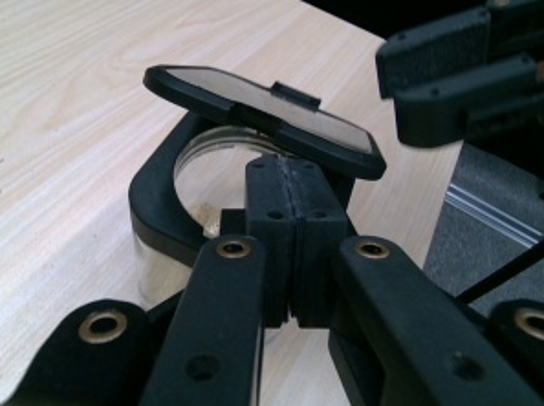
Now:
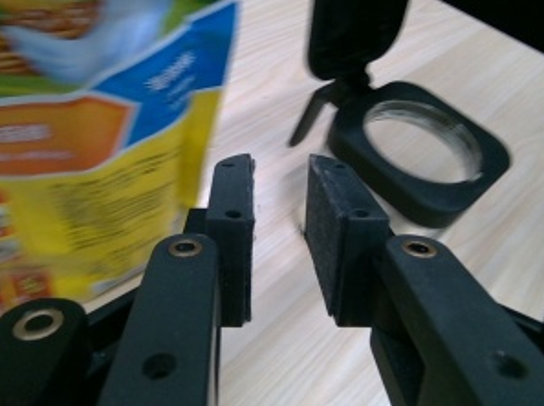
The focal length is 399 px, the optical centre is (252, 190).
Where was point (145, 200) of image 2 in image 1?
out of view
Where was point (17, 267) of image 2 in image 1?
out of view
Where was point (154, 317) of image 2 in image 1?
on the gripper
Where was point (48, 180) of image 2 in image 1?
out of view
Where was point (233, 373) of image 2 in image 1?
out of view
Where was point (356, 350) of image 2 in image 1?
out of view
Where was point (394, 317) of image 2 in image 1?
on the gripper
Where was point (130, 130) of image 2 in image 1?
out of view
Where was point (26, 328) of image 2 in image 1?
on the gripper
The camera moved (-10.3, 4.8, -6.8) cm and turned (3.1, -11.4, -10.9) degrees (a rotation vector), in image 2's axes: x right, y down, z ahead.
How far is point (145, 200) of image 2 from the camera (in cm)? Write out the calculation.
In image 1: out of view, so can't triangulate
Depth by eye ≈ 15.2 cm
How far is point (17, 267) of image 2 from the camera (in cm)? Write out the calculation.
In image 1: out of view, so can't triangulate
Depth by eye ≈ 15.4 cm
